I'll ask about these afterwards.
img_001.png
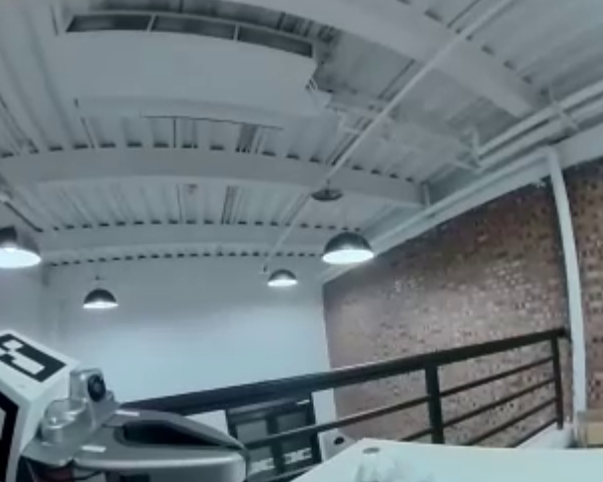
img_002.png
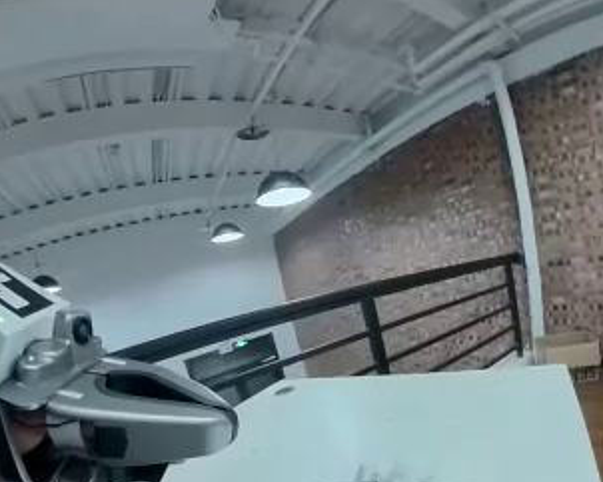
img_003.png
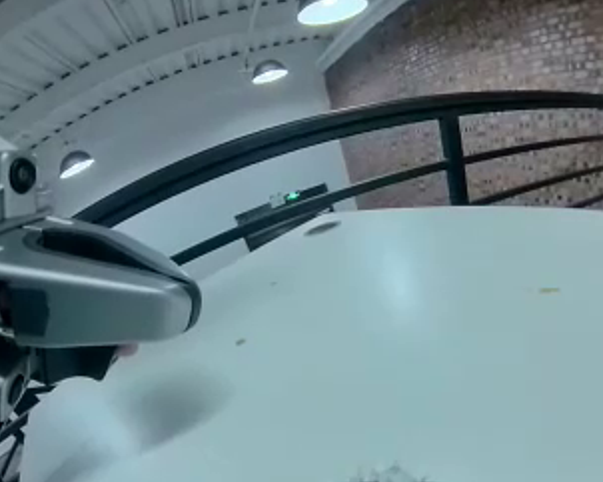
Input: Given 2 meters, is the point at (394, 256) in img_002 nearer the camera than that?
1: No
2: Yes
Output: 1: No
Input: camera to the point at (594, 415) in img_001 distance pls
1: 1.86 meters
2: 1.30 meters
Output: 2: 1.30 meters
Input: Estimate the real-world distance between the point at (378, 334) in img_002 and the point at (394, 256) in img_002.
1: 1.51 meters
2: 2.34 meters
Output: 2: 2.34 meters
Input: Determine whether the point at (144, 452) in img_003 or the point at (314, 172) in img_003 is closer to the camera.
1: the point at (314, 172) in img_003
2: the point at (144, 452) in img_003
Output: 2: the point at (144, 452) in img_003
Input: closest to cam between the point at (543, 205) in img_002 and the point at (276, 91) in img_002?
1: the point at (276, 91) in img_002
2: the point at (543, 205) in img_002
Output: 2: the point at (543, 205) in img_002
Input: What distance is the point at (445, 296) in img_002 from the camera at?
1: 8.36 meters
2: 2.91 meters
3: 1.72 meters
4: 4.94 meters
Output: 2: 2.91 meters
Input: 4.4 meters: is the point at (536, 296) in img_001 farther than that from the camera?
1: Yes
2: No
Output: 2: No
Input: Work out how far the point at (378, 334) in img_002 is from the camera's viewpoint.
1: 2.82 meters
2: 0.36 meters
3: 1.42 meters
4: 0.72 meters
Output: 3: 1.42 meters
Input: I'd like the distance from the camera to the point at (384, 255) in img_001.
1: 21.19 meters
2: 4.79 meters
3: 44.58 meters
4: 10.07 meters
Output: 2: 4.79 meters
